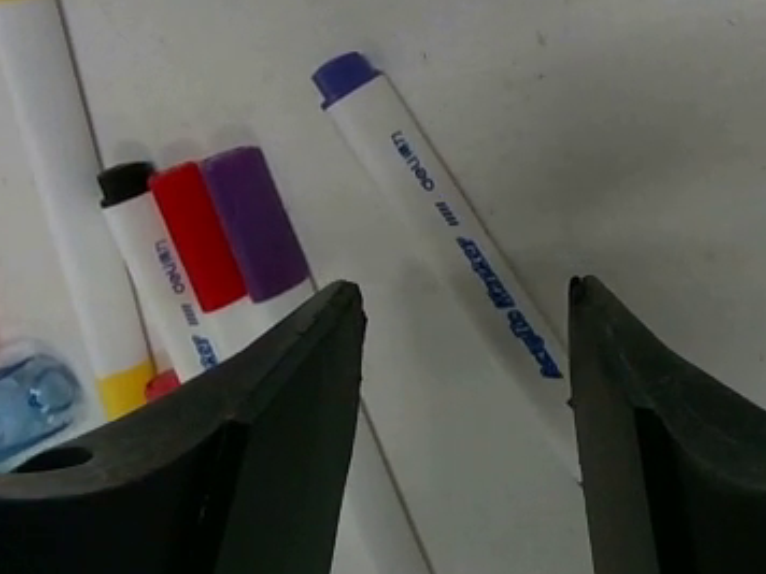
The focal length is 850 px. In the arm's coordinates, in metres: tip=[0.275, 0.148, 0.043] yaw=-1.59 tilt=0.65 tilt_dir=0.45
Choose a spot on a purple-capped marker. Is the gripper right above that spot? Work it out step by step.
Purple-capped marker: pixel (442, 216)
Going straight down, the gripper lands at: (498, 259)
Gap right in the picture ≈ -0.011 m
Gap up in the picture ≈ 0.008 m
Picture right, in the arm's axes = (cos(yaw), sin(yaw)) = (cos(-1.59), sin(-1.59)) = (-0.019, -1.000)
Picture up, in the arm's axes = (-sin(yaw), cos(yaw)) = (1.000, -0.019)
Move = gap right × picture right + gap up × picture up = -0.011 × (-0.019, -1.000) + 0.008 × (1.000, -0.019) = (0.008, 0.011) m
New position = tip + move = (0.275, 0.148) + (0.008, 0.011) = (0.283, 0.159) m
Length of the move = √(0.008² + 0.011²) = 0.014 m
Lined up (within 0.02 m)? 0.014 < 0.02, so yes
